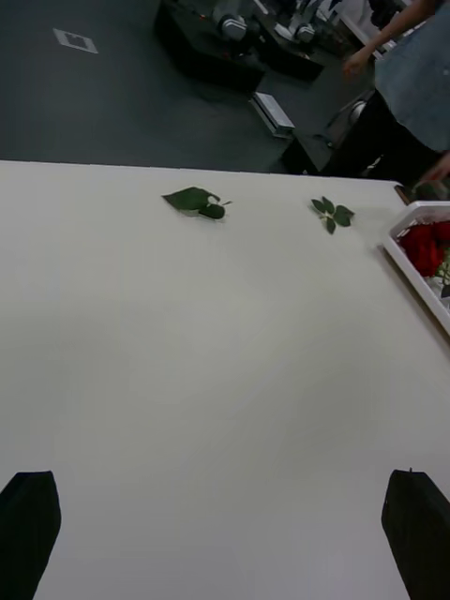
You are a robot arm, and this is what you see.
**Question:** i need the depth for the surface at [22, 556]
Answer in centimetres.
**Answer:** It's roughly 8 centimetres from the lens.

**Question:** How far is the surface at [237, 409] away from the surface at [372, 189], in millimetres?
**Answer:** ~839 millimetres

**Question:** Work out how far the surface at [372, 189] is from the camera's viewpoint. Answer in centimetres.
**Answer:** Somewhere near 103 centimetres.

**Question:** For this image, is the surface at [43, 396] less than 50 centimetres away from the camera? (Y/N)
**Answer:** Y.

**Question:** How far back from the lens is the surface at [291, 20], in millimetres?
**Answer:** It's roughly 3730 millimetres from the lens.

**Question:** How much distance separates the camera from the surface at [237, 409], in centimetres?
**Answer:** 45 centimetres from the camera.

